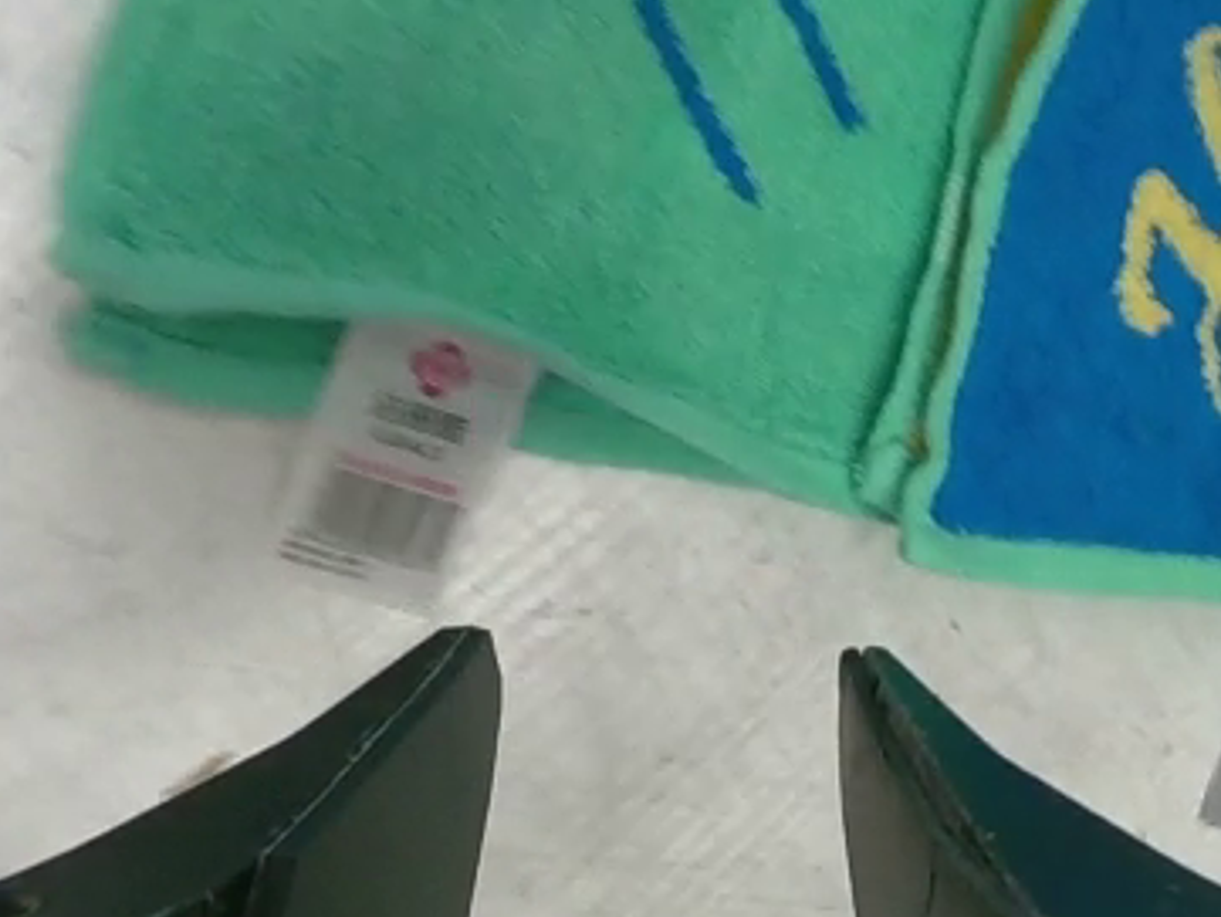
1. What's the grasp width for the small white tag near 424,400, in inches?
1.1 inches
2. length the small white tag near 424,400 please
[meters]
0.043 meters
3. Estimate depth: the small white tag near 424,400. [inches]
8.3 inches
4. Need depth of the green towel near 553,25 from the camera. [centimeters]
20.1 centimeters
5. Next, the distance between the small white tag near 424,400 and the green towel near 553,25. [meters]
0.061 meters
